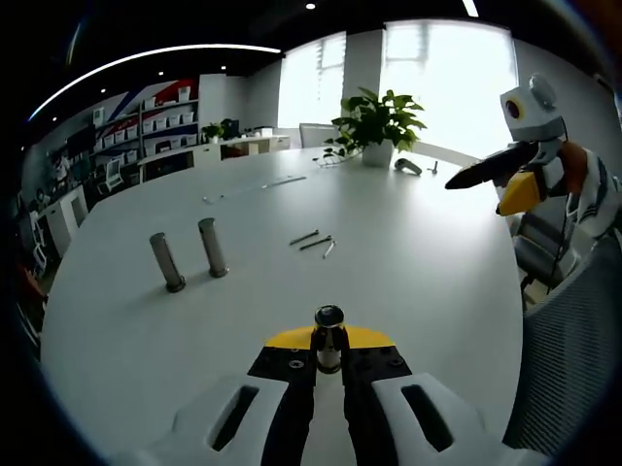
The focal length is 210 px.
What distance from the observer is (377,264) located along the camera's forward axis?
0.248 meters

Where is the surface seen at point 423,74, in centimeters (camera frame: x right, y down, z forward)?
(118.1, -198.6, 169.6)

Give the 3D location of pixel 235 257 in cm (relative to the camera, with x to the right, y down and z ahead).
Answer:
(-11.4, 2.5, 24.2)

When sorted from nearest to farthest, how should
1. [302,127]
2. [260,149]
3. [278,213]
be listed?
[278,213] < [302,127] < [260,149]

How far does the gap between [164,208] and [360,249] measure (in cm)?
44.5

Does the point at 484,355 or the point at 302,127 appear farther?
the point at 302,127

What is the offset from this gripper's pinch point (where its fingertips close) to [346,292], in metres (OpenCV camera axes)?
(0.018, -0.003, 0.089)

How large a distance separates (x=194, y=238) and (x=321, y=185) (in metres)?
0.340

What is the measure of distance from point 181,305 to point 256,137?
3388 millimetres

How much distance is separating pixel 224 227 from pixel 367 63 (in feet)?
9.805

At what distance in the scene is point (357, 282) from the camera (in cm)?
22.0

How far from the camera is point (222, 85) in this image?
142.63 inches

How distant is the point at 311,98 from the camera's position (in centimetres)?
301.5

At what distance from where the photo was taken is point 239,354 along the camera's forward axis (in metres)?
0.134

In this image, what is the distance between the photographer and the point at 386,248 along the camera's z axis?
0.282 m

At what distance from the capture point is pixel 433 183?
698 millimetres

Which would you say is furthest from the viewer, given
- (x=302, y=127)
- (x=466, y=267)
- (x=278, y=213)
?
(x=302, y=127)

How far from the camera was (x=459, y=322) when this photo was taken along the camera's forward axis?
165 millimetres

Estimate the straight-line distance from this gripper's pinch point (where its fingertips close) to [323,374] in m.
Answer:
0.044

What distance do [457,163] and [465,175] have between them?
88.88 inches

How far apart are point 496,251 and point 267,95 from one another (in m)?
4.943

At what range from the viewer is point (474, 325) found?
159 mm

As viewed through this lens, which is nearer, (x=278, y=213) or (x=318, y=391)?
(x=318, y=391)

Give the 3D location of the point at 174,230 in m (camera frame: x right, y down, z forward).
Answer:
(-0.265, -0.013, 0.291)

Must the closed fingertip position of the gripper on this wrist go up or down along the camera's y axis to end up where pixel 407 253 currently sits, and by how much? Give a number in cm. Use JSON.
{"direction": "up", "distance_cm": 3.6}

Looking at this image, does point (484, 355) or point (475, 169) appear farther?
point (475, 169)

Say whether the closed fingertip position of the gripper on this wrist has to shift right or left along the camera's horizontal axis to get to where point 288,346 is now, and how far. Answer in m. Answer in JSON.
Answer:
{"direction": "left", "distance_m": 0.020}
